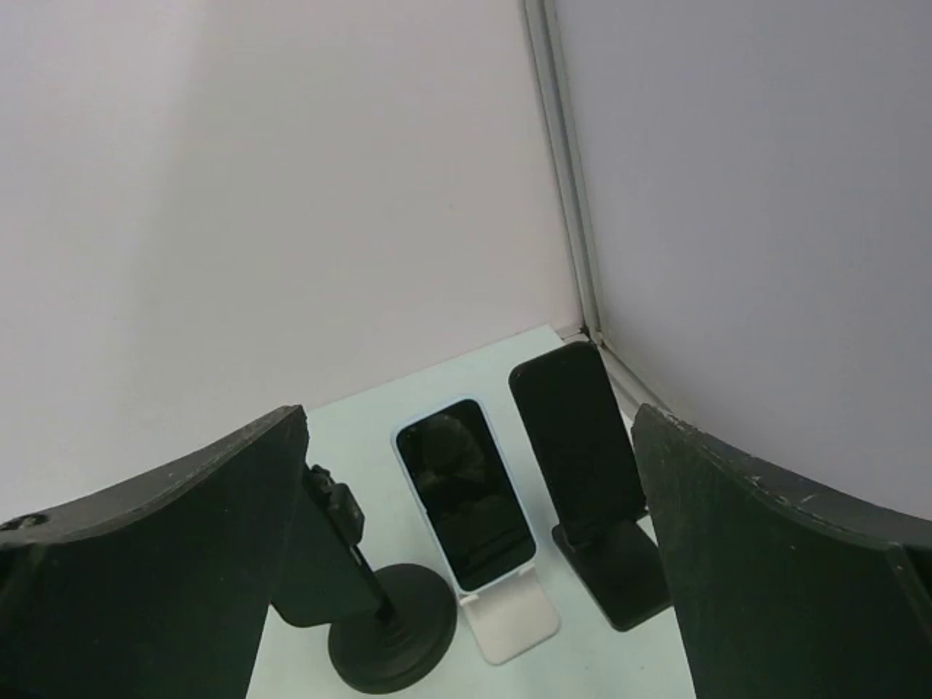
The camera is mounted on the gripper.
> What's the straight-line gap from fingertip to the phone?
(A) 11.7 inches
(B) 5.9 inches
(A)
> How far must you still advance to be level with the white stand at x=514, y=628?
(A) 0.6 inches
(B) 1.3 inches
(B)
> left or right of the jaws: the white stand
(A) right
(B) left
(A)
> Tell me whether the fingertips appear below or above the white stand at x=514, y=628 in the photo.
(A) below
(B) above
(B)
